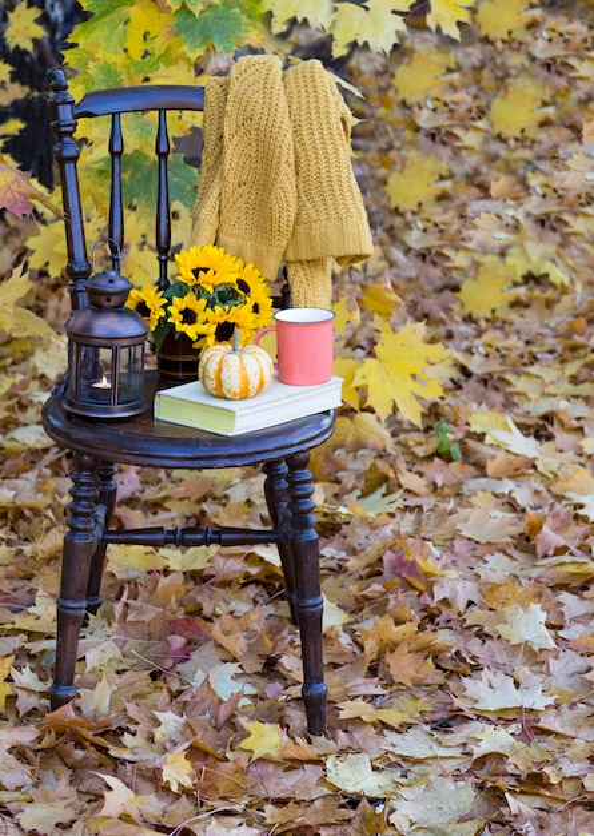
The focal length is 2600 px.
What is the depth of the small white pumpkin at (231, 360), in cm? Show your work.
Endpoints: (206, 392), (264, 349)
Actual size ≈ 9.8 cm
Size in the image = √((264 − 206)² + (392 − 349)²) = 72 px
Depth = focal length × actual size / size in the image = 2600 × 9.8 / 72 = 353.9 cm
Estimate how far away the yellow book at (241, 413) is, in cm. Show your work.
Endpoints: (153, 410), (341, 404)
Actual size ≈ 25.9 cm
Size in the image = √((341 − 153)² + (410 − 404)²) = 188 px
Depth = focal length × actual size / size in the image = 2600 × 25.9 / 188 = 358.2 cm
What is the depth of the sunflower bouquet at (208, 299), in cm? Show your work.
Endpoints: (126, 302), (272, 302)
Actual size ≈ 20.8 cm
Size in the image = 272 − 126 = 146 px
Depth = focal length × actual size / size in the image = 2600 × 20.8 / 146 = 370.4 cm
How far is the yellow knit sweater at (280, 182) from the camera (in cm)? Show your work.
Endpoints: (299, 62), (299, 308)
Actual size ≈ 36.0 cm
Size in the image = 308 − 62 = 246 px
Depth = focal length × actual size / size in the image = 2600 × 36.0 / 246 = 380.5 cm
